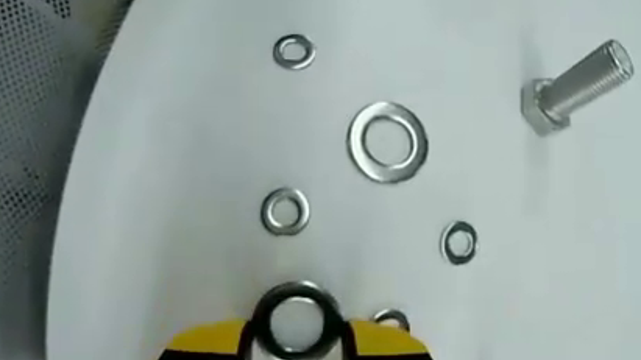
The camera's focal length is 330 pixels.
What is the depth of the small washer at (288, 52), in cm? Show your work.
True size ≈ 1.9 cm
Edge pixels: (273, 52), (314, 52)
Apparent size = 314 - 273 = 41 px
Distance from the camera = focal length · true size / apparent size = 330 · 1.9 / 41 = 15.3 cm
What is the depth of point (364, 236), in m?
0.133
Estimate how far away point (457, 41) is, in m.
0.152
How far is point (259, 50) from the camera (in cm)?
15.1
